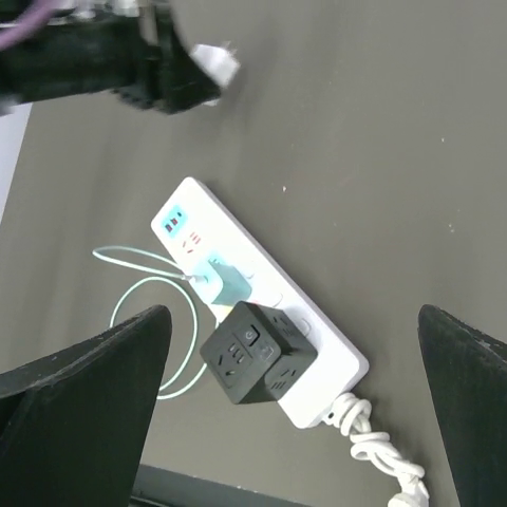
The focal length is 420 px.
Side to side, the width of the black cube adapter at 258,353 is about 7.9 centimeters.
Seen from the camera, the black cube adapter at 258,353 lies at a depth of 31.1 centimeters.
